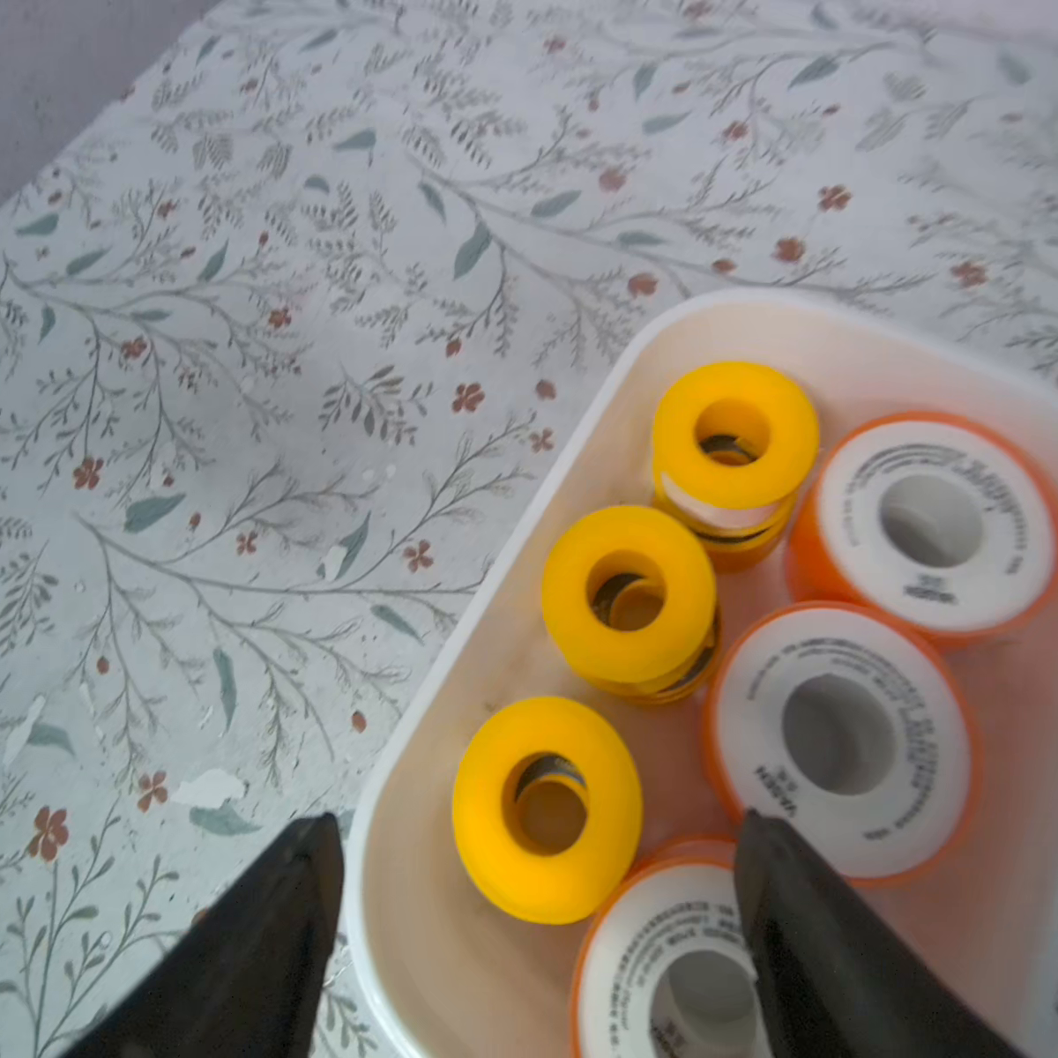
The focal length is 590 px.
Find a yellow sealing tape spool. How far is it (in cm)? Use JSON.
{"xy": [547, 773], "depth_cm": 21.1}
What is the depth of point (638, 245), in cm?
32.1
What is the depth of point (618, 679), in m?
0.193
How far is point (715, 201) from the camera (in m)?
0.324
